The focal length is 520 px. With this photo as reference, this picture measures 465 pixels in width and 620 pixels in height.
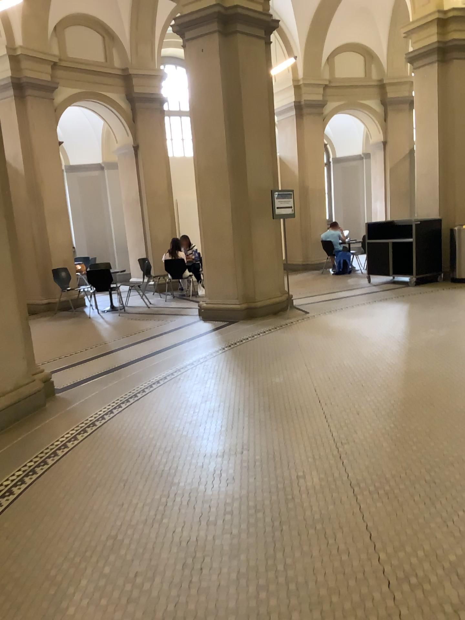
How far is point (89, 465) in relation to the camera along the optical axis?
3.24 meters

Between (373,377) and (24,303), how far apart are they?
3.11 metres

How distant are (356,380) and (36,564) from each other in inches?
116

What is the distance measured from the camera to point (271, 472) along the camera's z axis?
2980mm

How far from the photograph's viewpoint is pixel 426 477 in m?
2.79

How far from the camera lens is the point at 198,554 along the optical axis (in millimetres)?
2301

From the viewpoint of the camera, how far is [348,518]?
97.4 inches

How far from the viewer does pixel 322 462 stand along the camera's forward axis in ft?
9.98

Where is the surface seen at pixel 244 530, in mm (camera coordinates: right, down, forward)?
(53, 1051, 2449)

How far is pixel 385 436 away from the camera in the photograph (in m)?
3.33

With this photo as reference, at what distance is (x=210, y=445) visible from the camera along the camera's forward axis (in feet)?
11.1

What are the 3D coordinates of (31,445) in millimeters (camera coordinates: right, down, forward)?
(-1410, 960, 3617)

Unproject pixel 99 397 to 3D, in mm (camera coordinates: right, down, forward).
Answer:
(-1168, 775, 4512)

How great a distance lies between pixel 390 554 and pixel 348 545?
18 centimetres

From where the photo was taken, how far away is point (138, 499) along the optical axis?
2.80m

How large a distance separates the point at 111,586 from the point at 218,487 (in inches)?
33.7

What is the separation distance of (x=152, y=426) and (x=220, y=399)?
26.8 inches
